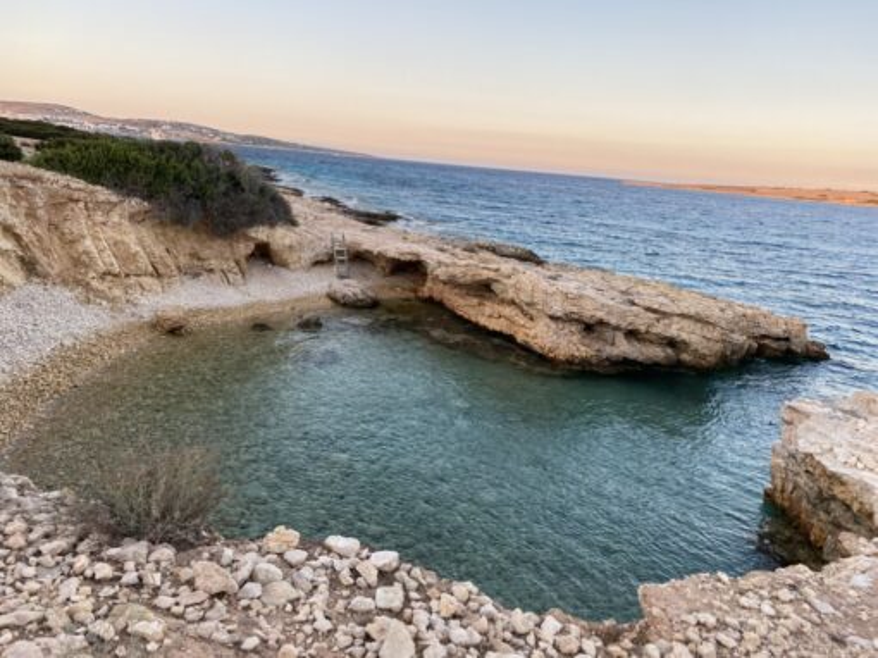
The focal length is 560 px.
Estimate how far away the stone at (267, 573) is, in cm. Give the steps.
Endpoints: (252, 573), (283, 573)
Actual size ≈ 34.8 cm
Apparent size = 283 - 252 = 31 px
Depth = focal length * actual size / apparent size = 560 * 34.8 / 31 = 628.6 cm
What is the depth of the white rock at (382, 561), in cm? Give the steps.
Endpoints: (368, 561), (400, 561)
Actual size ≈ 38.0 cm
Apparent size = 400 - 368 = 32 px
Depth = focal length * actual size / apparent size = 560 * 38.0 / 32 = 665.0 cm
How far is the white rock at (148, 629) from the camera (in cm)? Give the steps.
Endpoints: (127, 629), (165, 631)
Actual size ≈ 35.5 cm
Apparent size = sqrt((165 - 127)^2 + (631 - 629)^2) = 38 px
Depth = focal length * actual size / apparent size = 560 * 35.5 / 38 = 523.2 cm
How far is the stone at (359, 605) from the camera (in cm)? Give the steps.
Endpoints: (348, 605), (375, 605)
Actual size ≈ 29.7 cm
Apparent size = 375 - 348 = 27 px
Depth = focal length * actual size / apparent size = 560 * 29.7 / 27 = 616.0 cm
